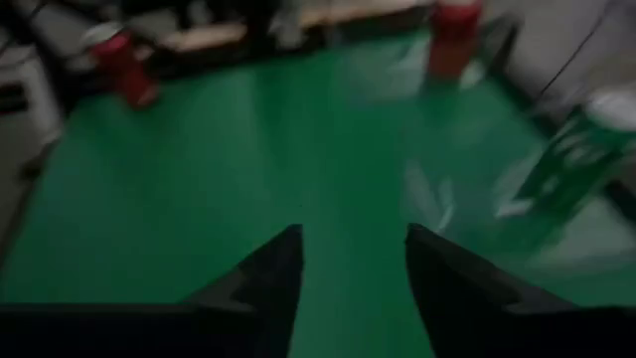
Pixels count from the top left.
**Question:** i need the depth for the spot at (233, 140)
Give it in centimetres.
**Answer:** around 48.5 cm

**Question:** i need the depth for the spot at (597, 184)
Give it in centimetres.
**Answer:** around 31.4 cm

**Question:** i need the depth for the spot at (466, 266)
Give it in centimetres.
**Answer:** around 7.2 cm

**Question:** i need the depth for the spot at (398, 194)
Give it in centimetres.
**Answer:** around 39.7 cm

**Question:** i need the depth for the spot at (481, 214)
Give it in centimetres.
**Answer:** around 37.0 cm

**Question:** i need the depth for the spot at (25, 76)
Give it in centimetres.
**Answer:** around 53.7 cm

